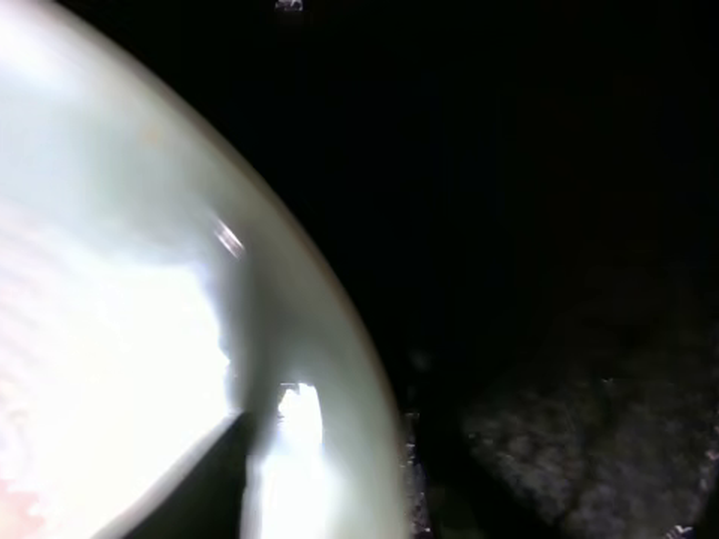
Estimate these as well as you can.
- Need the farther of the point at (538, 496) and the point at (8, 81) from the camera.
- the point at (538, 496)
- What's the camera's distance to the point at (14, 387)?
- about 94 millimeters
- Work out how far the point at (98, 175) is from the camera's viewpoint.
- about 80 millimeters
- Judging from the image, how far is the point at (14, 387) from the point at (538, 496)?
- about 112 millimeters
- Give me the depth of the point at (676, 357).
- about 93 millimeters
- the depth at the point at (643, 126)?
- about 78 millimeters
